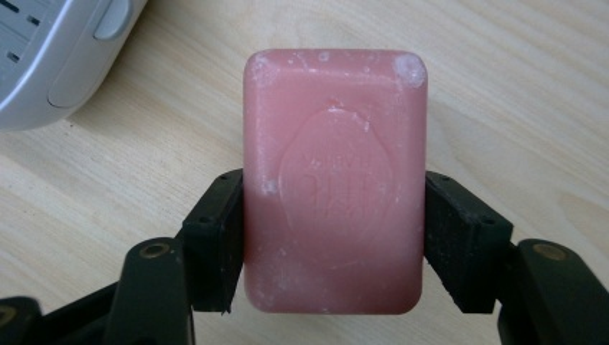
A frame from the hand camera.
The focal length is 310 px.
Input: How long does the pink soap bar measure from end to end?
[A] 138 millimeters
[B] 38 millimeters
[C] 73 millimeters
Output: [C] 73 millimeters
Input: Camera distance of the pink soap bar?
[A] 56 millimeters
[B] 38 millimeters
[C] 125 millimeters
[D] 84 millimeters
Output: [D] 84 millimeters
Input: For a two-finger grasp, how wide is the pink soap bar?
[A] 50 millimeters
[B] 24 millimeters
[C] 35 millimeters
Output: [A] 50 millimeters
